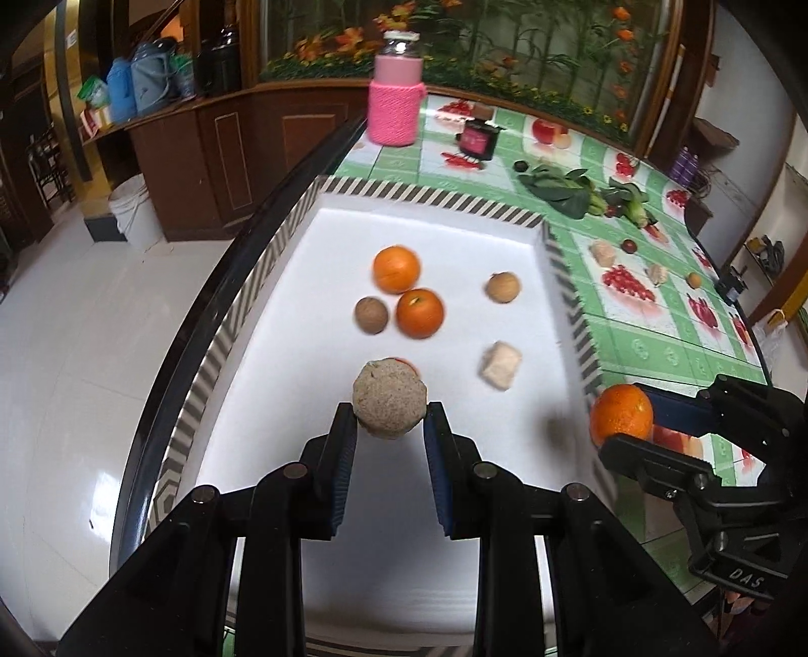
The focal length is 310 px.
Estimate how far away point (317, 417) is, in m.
0.166
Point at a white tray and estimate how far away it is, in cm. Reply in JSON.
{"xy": [391, 573], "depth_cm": 11.9}
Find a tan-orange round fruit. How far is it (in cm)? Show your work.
Location: (397, 268)
Edge pixels: (374, 280), (417, 258)
Size in pixels = √((417 - 374)² + (280 - 258)²) = 48 px
True size ≈ 3.4 cm
Depth = focal length · true size / size in pixels = 310 · 3.4 / 48 = 22.0 cm
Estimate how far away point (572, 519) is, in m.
0.054
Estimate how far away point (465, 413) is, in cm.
17.5
